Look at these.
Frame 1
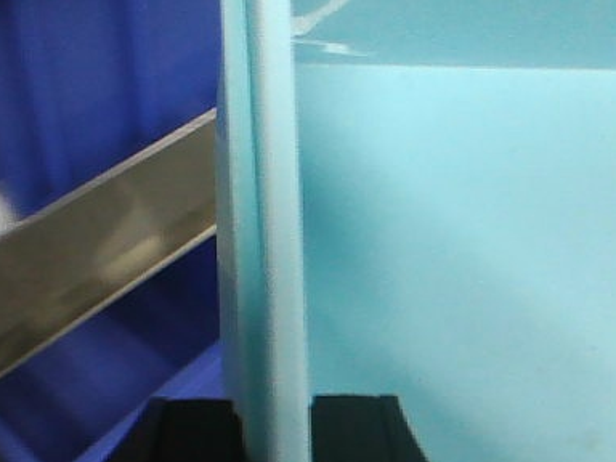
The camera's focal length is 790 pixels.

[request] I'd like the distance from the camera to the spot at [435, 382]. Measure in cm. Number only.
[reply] 18.5
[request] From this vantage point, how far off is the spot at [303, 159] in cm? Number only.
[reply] 20.1
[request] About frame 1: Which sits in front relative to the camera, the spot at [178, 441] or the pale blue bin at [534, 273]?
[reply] spot at [178, 441]
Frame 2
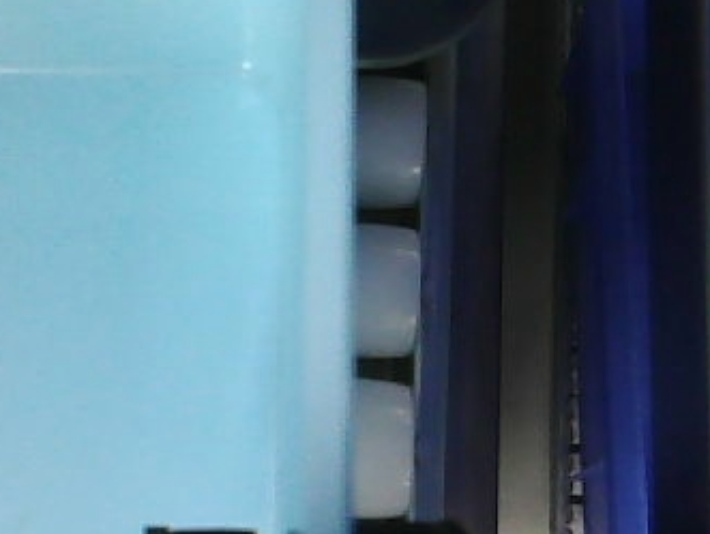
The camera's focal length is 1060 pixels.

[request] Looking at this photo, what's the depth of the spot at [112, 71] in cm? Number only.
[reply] 22.5
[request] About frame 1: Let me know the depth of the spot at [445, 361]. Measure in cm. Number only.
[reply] 18.7
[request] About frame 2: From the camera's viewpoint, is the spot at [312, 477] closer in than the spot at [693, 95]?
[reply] Yes.
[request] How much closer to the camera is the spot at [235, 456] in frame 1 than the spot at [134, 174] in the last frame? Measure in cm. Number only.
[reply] 12.6
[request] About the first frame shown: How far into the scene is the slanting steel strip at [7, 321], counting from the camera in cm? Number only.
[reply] 41.7
